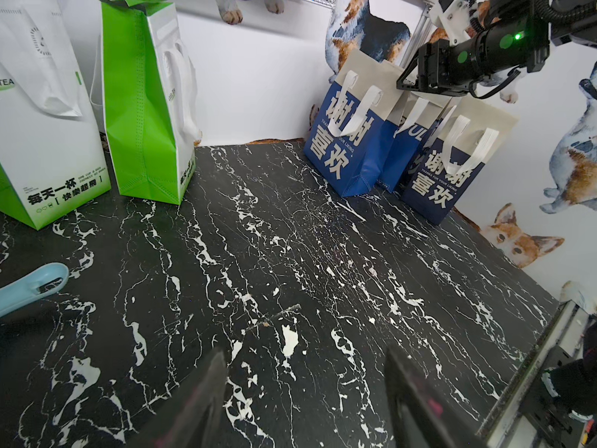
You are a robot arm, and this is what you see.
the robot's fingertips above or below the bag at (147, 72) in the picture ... below
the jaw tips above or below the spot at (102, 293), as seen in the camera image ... below
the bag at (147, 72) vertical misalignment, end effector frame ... 100mm up
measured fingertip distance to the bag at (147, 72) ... 381mm
